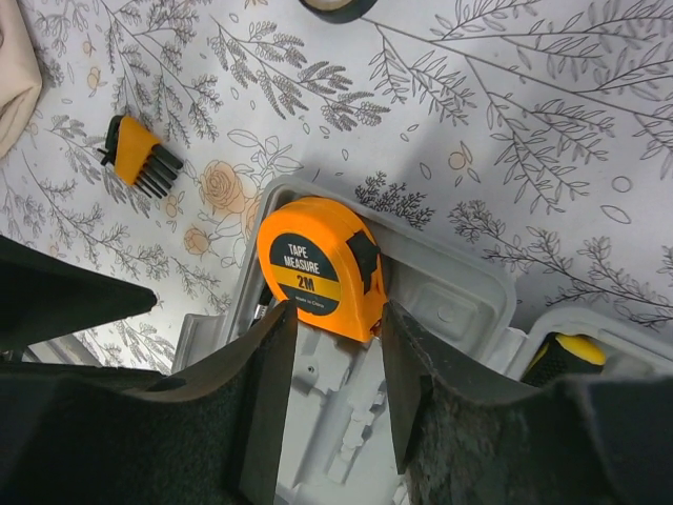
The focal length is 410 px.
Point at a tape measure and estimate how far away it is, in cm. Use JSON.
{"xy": [319, 253], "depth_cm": 16.7}
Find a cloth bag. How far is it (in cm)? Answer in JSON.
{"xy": [19, 73], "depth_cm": 26.8}
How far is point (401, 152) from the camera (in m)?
0.186
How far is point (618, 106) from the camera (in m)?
0.149
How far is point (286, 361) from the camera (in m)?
0.117
